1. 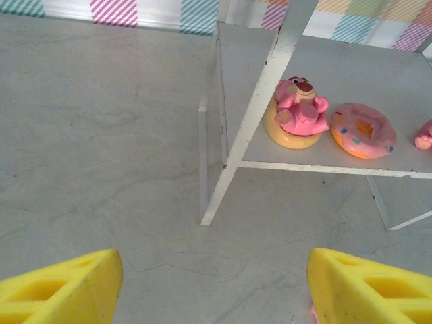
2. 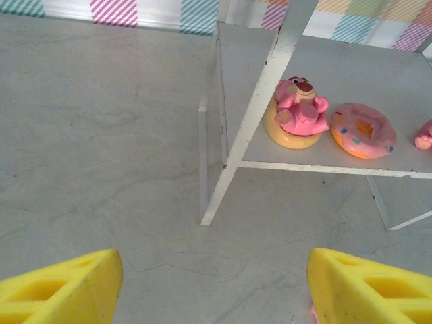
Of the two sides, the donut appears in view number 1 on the right.
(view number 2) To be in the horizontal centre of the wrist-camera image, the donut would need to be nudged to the left.
